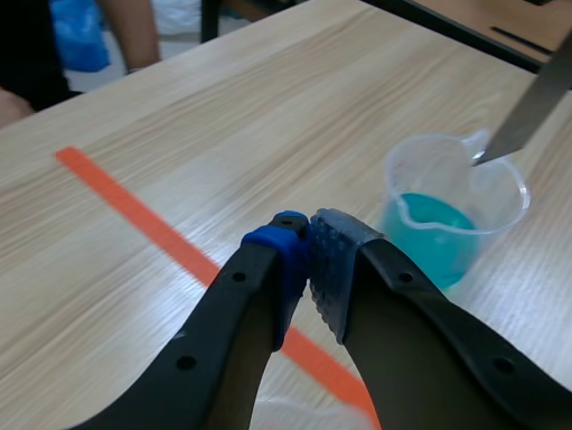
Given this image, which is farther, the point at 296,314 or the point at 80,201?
the point at 80,201

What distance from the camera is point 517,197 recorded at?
0.287 meters

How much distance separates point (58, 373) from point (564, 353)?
0.351 m

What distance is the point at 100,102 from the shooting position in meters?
0.441

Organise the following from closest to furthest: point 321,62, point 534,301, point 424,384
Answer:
point 424,384 < point 534,301 < point 321,62

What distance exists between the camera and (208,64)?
511 millimetres

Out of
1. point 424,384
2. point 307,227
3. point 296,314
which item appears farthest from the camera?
point 296,314

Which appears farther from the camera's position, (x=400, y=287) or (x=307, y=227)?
(x=307, y=227)

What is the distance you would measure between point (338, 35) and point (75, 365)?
51.1cm

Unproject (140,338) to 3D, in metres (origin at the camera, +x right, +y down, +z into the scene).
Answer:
(-0.097, 0.082, 0.290)

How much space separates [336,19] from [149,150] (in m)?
0.372

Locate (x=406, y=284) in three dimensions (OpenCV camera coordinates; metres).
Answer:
(0.023, 0.014, 0.086)

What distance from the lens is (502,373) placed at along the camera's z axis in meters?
0.065

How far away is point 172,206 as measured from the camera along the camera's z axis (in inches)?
14.39

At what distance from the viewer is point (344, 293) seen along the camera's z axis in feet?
0.347

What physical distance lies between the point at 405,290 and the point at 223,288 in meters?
0.035

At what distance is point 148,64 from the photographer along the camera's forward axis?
65.6 centimetres

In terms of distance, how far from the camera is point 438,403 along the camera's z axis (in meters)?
0.073

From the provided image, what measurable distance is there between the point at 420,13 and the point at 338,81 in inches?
12.57

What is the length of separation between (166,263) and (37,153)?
16.9cm

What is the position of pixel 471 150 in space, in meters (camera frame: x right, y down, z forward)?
(0.136, -0.047, 0.326)

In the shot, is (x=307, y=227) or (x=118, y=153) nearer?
(x=307, y=227)

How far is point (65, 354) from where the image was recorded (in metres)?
0.276
